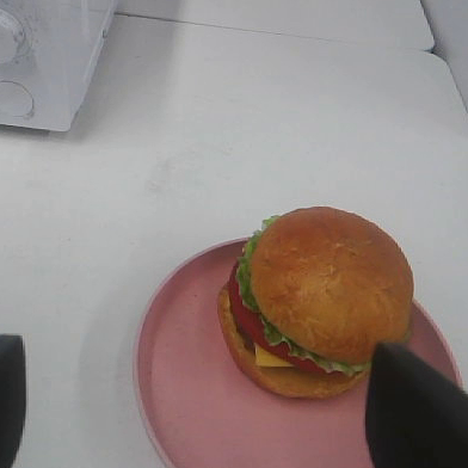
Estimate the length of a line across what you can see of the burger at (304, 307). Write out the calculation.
Actual size ≈ 11.4 cm
Endpoints: (239, 366), (387, 234)
Size in the image = √((387 - 239)² + (366 - 234)²) = 198 px
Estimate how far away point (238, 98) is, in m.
0.58
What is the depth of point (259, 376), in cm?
34.5
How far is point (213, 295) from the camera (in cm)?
40.0
